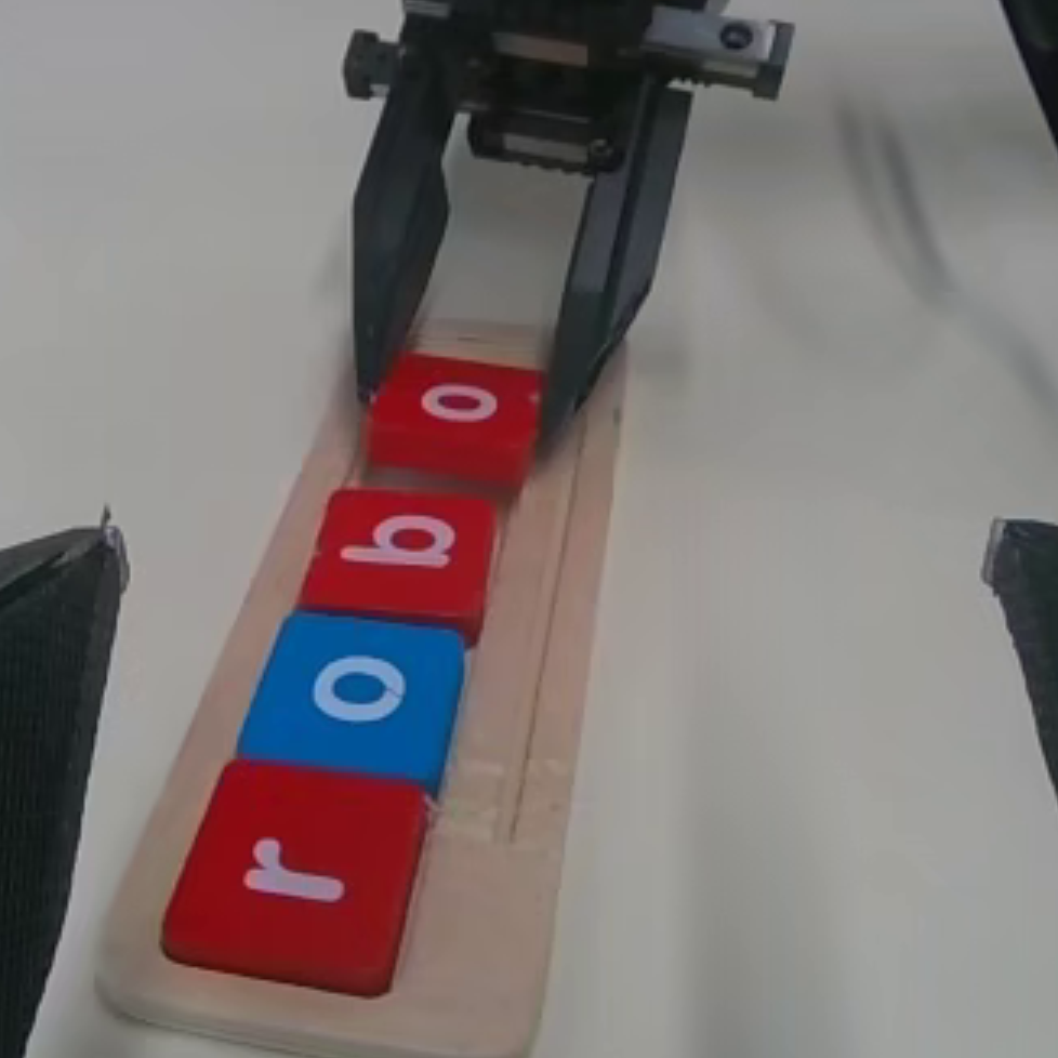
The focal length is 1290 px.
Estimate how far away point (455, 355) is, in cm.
28.3
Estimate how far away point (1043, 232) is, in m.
0.334
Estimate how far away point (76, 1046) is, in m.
0.166
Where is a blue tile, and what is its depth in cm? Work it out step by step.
Pixel: (361, 692)
Endpoints: (264, 678), (452, 714)
Span in pixels = √((452 - 264)² + (714 - 678)²) = 191 px
Actual span ≈ 3.0 cm
Depth = focal length · actual span / span in pixels = 1290 · 3.0 / 191 = 20.3 cm
